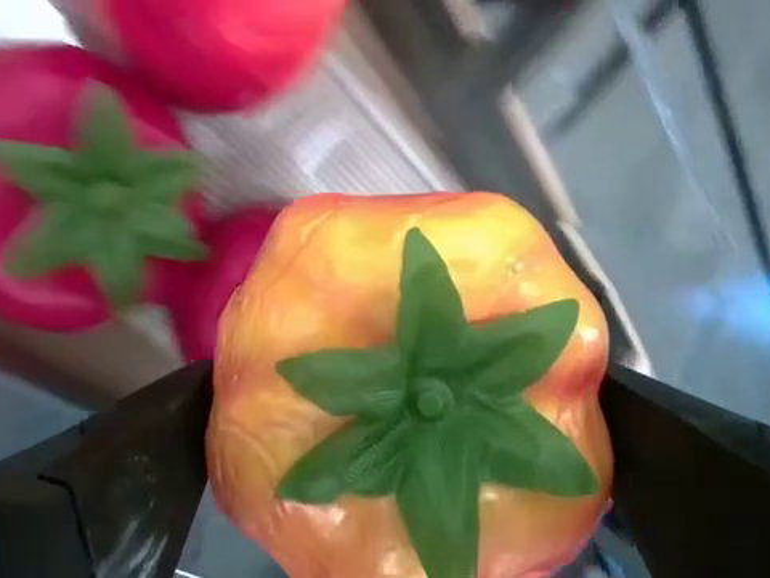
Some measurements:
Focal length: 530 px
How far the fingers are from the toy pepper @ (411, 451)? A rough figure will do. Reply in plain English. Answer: Around 0.03 m to the toy pepper @ (411, 451).
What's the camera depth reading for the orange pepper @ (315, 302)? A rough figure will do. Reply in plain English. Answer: Its depth is about 0.09 m.
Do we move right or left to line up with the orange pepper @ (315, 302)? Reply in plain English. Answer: Left, no doubt.
